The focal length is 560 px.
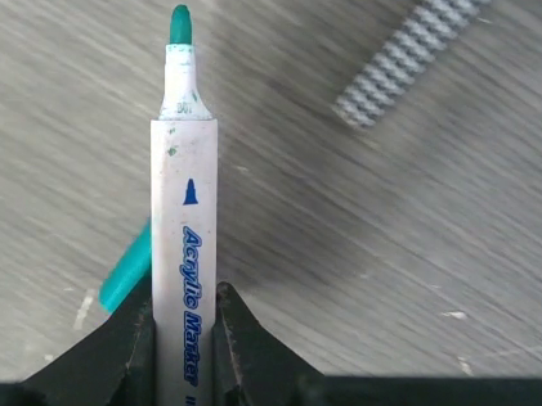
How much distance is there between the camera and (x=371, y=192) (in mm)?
141

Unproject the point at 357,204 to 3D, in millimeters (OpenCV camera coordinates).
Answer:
(21, 1, 143)

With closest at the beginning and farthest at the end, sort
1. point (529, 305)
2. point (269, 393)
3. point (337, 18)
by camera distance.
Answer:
point (269, 393), point (337, 18), point (529, 305)

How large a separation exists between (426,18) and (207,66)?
0.048m

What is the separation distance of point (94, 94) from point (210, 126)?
0.046 metres

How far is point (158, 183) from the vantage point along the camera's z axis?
103mm

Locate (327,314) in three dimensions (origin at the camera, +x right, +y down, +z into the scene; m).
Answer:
(0.015, 0.031, 0.156)

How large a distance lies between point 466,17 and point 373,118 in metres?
0.026

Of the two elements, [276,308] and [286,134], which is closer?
[286,134]

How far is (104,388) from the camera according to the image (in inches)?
2.92

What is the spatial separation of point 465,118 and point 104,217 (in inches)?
3.64

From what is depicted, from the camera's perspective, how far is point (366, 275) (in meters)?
0.151

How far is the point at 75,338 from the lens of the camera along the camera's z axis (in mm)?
165

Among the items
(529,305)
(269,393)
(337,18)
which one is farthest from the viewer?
(529,305)

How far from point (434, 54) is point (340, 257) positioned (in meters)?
0.054

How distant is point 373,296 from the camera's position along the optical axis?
0.502ft

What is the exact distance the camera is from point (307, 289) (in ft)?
0.504

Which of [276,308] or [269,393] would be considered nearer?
[269,393]

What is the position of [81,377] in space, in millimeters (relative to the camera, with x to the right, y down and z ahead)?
(-28, 26, 78)

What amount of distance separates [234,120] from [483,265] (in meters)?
0.072

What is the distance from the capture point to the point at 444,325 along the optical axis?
0.156m

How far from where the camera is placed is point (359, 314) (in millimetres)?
156

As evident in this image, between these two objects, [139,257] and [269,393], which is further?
[139,257]
